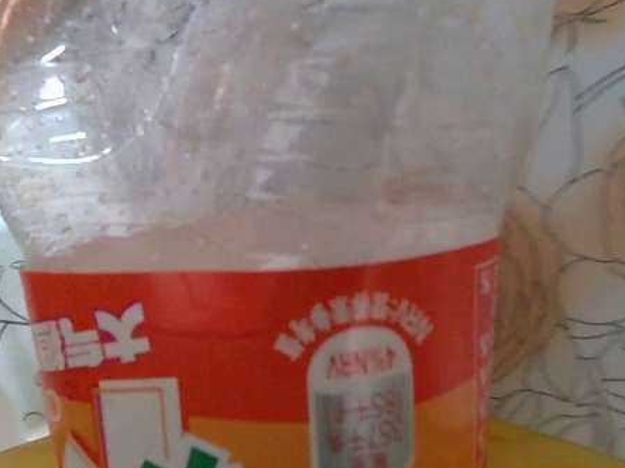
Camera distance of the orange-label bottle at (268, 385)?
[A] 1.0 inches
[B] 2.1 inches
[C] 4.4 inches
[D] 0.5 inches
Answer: [B]
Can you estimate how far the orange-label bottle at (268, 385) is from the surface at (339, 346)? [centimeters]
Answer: 0.8 centimeters
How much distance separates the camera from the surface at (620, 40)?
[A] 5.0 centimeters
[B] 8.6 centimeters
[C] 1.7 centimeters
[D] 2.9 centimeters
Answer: [B]
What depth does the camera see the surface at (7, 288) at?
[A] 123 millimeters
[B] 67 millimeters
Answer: [A]
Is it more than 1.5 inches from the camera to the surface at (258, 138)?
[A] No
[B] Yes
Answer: [B]
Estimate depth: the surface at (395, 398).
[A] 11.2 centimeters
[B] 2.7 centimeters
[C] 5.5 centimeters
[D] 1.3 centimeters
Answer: [C]
